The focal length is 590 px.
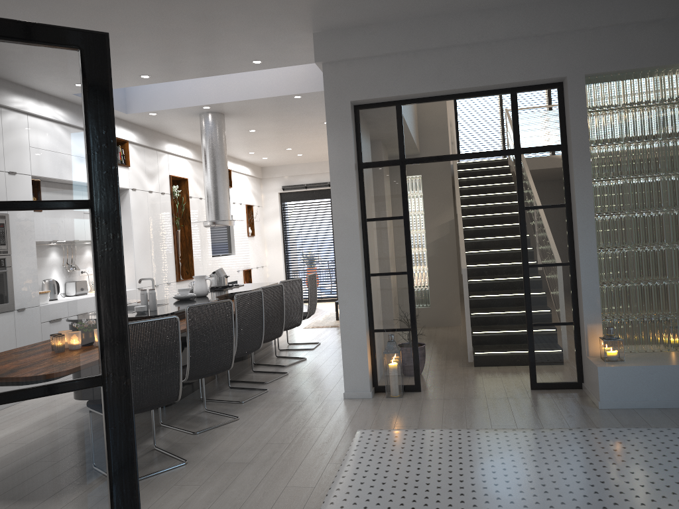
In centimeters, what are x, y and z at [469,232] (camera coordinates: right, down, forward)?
(190, -10, 856)

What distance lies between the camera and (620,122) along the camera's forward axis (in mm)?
5004

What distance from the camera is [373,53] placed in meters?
5.24

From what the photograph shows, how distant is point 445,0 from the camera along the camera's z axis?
15.8 feet

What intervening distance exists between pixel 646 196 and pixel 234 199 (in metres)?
8.90

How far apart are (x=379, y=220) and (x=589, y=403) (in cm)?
234

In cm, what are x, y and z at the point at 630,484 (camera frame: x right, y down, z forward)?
(157, 133, 317)

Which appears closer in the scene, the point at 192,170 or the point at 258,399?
the point at 258,399

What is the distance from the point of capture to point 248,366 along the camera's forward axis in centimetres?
709

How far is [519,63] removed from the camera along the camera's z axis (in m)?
5.05

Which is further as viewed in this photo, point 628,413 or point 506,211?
point 506,211

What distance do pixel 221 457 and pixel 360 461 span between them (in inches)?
39.6

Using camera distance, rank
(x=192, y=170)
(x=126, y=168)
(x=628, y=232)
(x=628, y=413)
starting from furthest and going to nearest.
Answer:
(x=192, y=170) → (x=126, y=168) → (x=628, y=232) → (x=628, y=413)

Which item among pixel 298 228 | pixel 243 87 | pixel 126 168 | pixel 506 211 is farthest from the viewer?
pixel 298 228

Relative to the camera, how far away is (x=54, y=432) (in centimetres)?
159

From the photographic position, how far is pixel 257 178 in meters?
14.0

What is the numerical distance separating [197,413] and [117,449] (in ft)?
12.2

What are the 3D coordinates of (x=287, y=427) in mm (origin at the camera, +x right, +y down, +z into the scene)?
(-410, 1488, 4633)

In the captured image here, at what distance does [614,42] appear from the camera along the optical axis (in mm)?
4902

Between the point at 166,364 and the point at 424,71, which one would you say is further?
the point at 424,71

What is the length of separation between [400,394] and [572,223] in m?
2.14

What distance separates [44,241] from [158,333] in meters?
2.42

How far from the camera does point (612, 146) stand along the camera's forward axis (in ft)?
16.5
